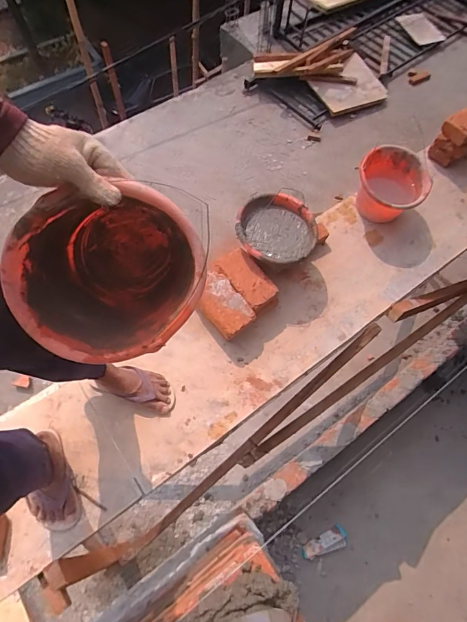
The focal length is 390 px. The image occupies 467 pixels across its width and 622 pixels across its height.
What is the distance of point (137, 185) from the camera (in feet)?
1.504

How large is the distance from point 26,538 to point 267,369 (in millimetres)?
751

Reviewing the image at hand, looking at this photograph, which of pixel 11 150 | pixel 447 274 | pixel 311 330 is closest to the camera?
pixel 11 150

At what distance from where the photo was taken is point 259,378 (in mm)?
1141

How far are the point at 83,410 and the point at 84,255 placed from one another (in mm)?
597

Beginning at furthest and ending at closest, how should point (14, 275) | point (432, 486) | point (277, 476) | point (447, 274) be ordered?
point (447, 274), point (432, 486), point (277, 476), point (14, 275)

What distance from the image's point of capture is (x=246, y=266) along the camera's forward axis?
3.879 feet

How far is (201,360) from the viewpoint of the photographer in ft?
3.771

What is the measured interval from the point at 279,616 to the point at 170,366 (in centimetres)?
76.2

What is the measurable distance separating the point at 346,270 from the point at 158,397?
73.1 centimetres

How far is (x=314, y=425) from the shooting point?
2185mm

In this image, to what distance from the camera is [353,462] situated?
2048 mm

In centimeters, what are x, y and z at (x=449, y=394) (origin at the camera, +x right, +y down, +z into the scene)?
(131.5, 50.8, 235.9)

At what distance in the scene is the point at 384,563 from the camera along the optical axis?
1.953m

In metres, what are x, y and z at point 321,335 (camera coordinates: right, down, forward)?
(0.271, 0.075, 1.198)

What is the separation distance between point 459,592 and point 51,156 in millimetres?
2487

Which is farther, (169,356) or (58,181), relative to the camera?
(169,356)

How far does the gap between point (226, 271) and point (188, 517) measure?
4.957 feet

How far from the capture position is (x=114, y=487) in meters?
1.005

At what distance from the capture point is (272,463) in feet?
6.947

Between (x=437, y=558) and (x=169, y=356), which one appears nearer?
(x=169, y=356)

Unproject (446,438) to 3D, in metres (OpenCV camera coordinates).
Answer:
(1.198, 0.718, 2.185)

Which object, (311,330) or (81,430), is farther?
(311,330)
